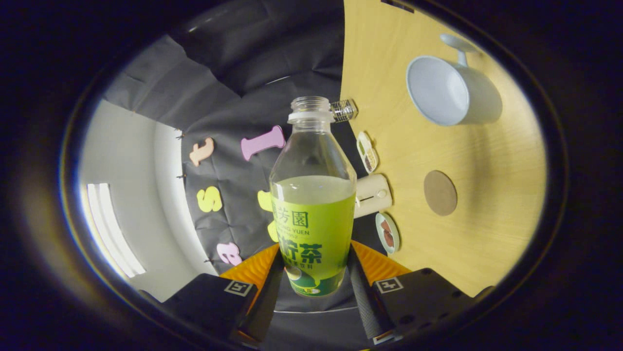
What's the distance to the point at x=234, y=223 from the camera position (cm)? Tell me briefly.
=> The point at x=234, y=223 appears at a camera distance of 88.6 centimetres.
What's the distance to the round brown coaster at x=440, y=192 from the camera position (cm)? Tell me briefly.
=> The round brown coaster at x=440, y=192 appears at a camera distance of 26.2 centimetres.
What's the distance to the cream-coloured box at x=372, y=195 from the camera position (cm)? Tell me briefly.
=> The cream-coloured box at x=372, y=195 appears at a camera distance of 47.3 centimetres.
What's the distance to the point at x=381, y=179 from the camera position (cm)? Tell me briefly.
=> The point at x=381, y=179 appears at a camera distance of 47.7 centimetres.
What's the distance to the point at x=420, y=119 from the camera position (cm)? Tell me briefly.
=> The point at x=420, y=119 appears at a camera distance of 26.3 centimetres.
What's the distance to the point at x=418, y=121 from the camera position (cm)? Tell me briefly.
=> The point at x=418, y=121 appears at a camera distance of 27.7 centimetres.
